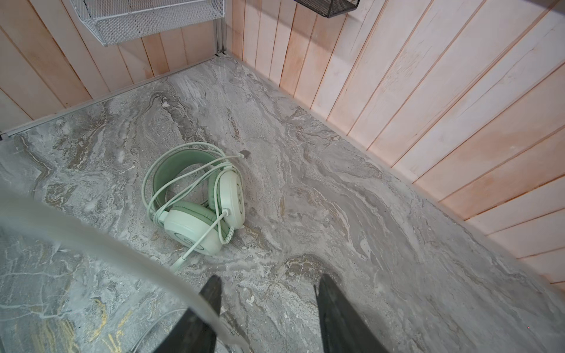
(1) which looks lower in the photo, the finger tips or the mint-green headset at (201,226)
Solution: The finger tips.
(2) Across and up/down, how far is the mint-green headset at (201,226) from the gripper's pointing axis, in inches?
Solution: 3.7 in to the left, 4.1 in down.
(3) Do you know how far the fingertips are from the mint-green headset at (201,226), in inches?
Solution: 8.4 in.
